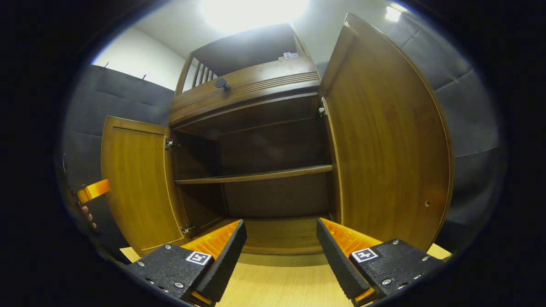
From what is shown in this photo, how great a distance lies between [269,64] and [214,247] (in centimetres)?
47.5

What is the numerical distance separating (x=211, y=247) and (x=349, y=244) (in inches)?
4.25

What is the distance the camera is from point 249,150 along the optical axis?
0.681 m

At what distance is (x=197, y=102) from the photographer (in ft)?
1.295

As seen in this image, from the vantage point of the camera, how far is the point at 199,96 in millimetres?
396

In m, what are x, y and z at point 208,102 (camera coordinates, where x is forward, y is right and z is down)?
(0.386, -0.193, -0.174)

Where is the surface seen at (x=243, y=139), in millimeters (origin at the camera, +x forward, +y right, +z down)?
(685, -140, -74)

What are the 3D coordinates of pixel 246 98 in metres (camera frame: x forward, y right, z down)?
(0.362, -0.071, -0.166)

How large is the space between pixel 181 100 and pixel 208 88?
0.121m

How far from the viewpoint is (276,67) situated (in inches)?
14.06

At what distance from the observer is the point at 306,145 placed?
646 mm

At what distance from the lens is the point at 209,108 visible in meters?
0.383

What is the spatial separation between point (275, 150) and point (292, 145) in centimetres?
8.1

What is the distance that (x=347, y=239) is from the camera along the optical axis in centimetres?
8.8

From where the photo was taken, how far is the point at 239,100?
0.366 metres

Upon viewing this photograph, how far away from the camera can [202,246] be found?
83 millimetres
